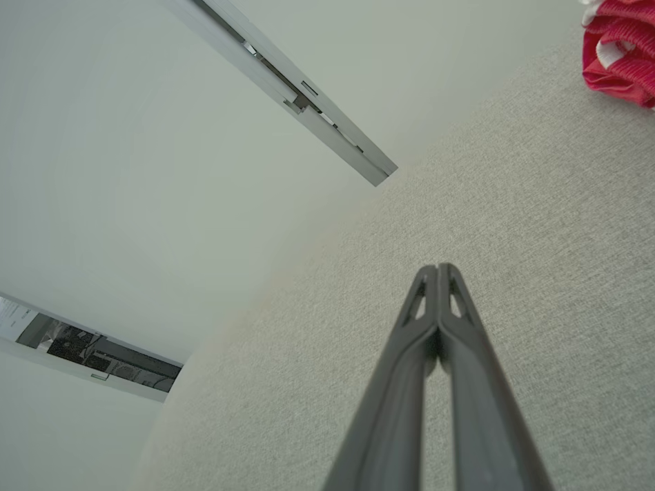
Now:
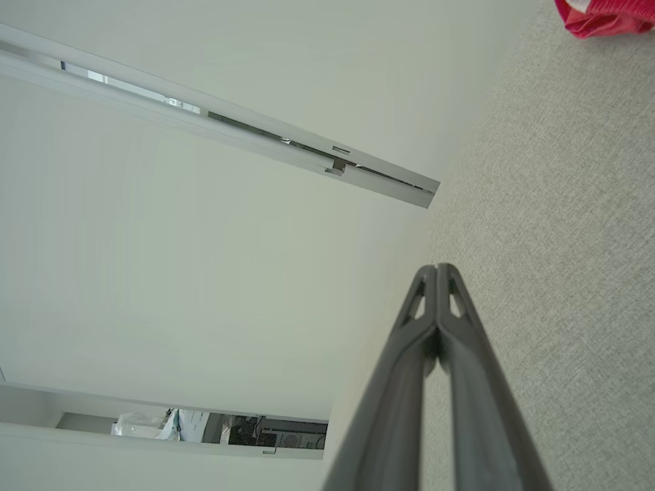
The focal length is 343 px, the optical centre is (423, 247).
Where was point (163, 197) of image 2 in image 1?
[82, 50]
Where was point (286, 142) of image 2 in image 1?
[251, 51]
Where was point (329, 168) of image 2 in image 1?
[289, 101]
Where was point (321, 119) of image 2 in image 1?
[302, 49]
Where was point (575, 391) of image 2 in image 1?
hidden
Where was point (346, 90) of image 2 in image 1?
[340, 33]
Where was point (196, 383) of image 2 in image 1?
[38, 275]
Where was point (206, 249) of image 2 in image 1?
[110, 130]
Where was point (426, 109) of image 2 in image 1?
[410, 91]
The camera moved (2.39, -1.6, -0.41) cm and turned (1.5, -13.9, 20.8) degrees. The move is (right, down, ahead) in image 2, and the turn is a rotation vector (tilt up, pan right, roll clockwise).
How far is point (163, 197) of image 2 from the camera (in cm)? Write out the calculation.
Same point in image 1: (82, 50)
Lens distortion: too large to triangulate
Estimated depth ≈ 74.0 cm
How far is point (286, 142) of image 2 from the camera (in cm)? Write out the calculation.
Same point in image 1: (251, 51)
Lens distortion: small
Without the rotation = (251, 51) rotated by (-1.5, 13.9, -20.8) degrees = (297, 133)
Shift in x = 297 - 286 = 11 px
Pixels from centre = 297 - 423 = -126 px
Depth = (focal length × move right - pixels from centre × move ahead) / shift = (343 × 2.39 - (-126) × (-0.41)) / 11 = (819.77 - 51.66) / 11 = 768.11 / 11 = 69.8 cm
